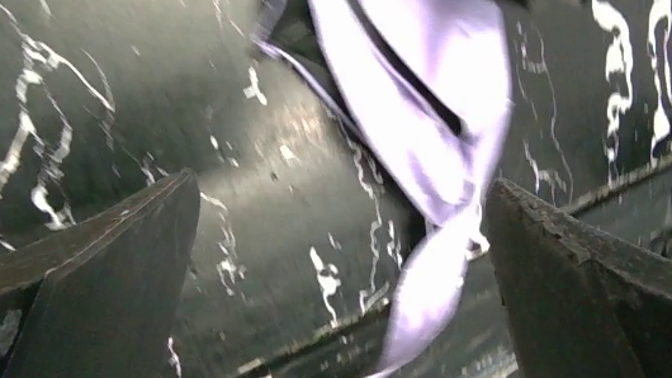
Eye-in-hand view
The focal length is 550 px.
| tool tip to the umbrella at pixel column 429, row 65 | 5 in |
